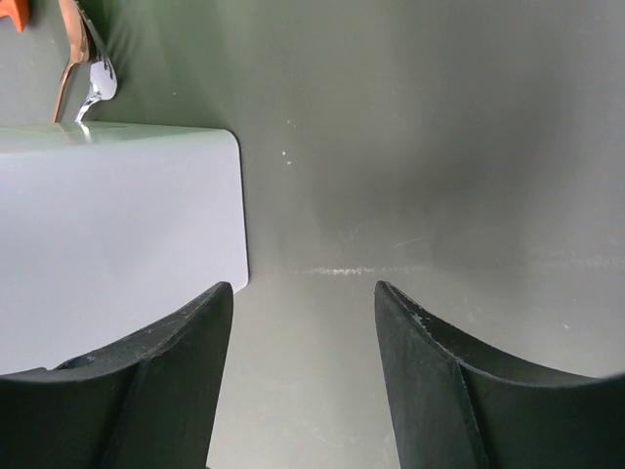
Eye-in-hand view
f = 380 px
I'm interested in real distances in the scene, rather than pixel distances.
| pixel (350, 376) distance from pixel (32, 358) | 14.4cm. |
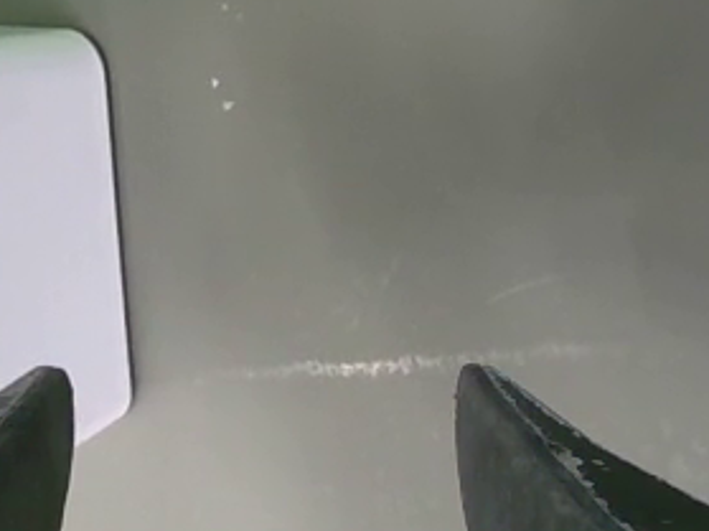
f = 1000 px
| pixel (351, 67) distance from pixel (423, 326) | 5.0cm. |
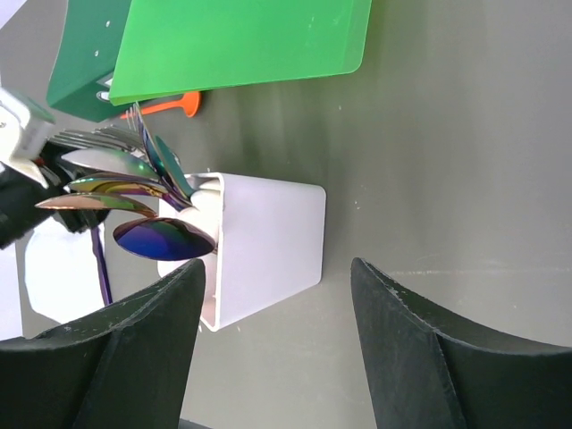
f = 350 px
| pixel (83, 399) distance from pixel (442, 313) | 8.0cm. |
